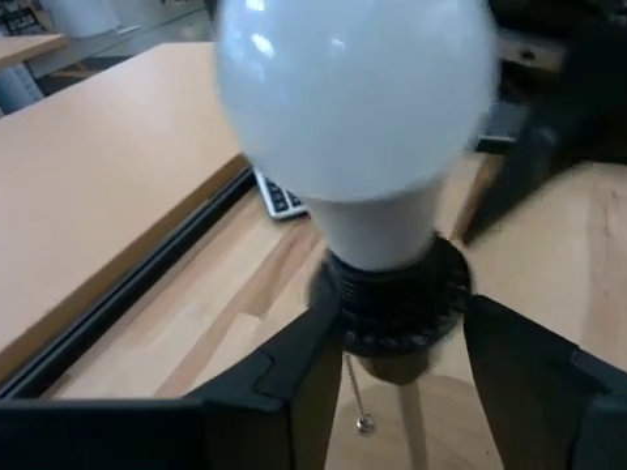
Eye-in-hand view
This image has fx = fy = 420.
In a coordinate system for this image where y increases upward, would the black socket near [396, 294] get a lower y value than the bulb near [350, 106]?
yes
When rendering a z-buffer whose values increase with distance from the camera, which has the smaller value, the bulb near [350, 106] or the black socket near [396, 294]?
the bulb
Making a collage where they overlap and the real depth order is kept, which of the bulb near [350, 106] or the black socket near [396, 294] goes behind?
the black socket
